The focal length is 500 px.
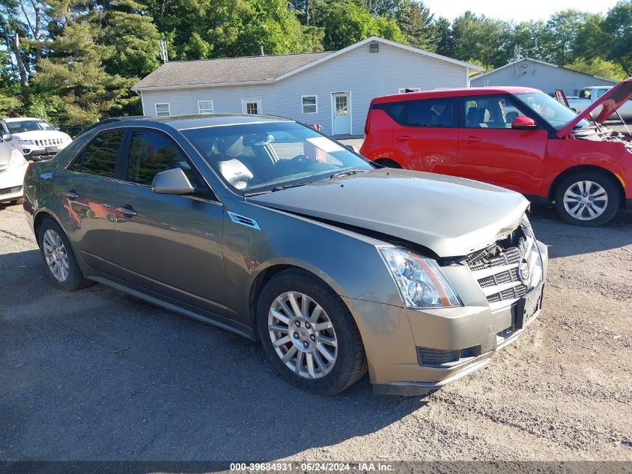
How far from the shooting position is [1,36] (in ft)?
122

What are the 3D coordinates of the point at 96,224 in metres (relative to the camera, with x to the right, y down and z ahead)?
(-1.92, -0.11, 4.41)

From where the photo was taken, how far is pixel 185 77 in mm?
29276

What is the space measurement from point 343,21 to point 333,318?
59.5 meters

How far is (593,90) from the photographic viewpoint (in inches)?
1093

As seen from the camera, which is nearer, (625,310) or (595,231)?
(625,310)

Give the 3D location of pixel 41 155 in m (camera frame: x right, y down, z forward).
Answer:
(-8.66, -2.57, 15.83)

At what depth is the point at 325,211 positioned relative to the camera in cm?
315

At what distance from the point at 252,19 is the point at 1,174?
40.0 m

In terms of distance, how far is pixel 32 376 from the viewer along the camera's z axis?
3577mm

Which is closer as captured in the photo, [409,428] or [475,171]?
[409,428]

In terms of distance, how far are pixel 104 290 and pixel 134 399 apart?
89.2 inches

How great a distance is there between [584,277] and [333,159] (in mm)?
2737

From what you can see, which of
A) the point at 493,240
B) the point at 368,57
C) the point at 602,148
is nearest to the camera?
the point at 493,240

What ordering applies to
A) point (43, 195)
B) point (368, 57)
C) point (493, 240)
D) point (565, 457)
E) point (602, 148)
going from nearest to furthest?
point (565, 457) → point (493, 240) → point (43, 195) → point (602, 148) → point (368, 57)

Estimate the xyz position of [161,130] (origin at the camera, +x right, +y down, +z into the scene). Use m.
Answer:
(-1.23, -0.85, 4.00)

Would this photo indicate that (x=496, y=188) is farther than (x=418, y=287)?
Yes

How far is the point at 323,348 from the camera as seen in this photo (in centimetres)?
301

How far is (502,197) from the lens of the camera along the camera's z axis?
11.7 ft

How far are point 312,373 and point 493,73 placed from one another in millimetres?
46537

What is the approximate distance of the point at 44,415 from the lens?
3100 mm

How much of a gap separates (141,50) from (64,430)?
40.1 m

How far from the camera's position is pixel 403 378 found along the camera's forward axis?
9.15 feet
